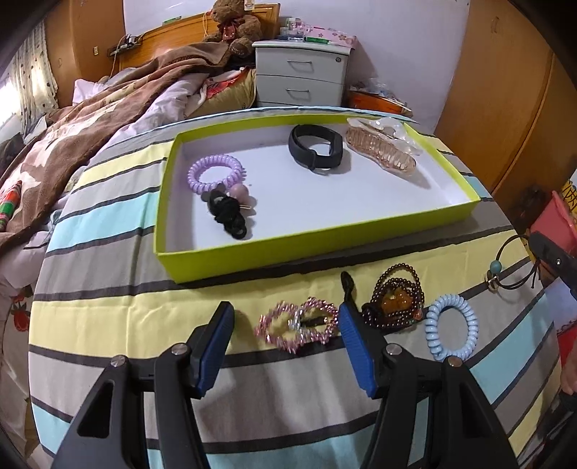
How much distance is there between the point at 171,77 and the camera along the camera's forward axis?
50.6 centimetres

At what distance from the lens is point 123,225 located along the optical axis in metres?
0.16

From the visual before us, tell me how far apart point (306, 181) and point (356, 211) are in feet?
0.17

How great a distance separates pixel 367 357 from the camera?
73 millimetres

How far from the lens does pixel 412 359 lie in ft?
0.22

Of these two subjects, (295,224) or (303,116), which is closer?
(295,224)

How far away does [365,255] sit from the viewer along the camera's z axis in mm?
149

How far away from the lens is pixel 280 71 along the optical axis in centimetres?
71.5

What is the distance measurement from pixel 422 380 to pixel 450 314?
0.10 m

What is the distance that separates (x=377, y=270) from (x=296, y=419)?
0.11m

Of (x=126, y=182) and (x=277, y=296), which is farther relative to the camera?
(x=126, y=182)

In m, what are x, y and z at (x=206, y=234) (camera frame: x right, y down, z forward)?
(-0.056, -0.010, 0.151)

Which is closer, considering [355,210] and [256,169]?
[355,210]

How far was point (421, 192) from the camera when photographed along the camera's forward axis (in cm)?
19.4

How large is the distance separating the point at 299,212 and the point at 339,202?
0.120 feet

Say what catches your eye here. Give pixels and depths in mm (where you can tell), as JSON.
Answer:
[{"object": "tray", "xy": [317, 249], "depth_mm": 138}, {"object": "black hair tie", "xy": [514, 269]}, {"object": "pink clip", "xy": [298, 325], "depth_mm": 118}]

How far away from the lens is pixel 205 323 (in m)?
0.12

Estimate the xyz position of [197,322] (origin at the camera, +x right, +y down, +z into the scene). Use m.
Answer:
(-0.052, 0.044, 0.119)
